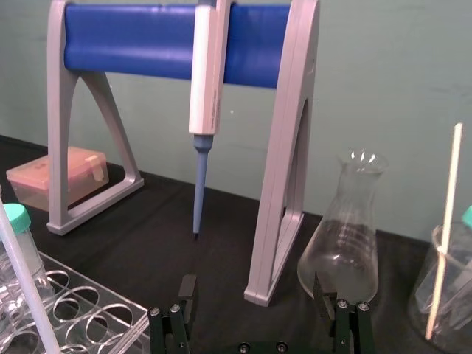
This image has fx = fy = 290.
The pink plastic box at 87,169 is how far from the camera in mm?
466 millimetres
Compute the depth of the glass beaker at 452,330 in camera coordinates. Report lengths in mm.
247 millimetres
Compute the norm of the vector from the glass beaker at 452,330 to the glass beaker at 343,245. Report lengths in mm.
111 millimetres
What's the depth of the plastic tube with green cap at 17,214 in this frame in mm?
218 millimetres
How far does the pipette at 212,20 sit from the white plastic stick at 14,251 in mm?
214 millimetres
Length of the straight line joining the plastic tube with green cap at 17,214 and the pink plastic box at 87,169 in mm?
264 millimetres
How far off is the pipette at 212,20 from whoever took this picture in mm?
230 millimetres
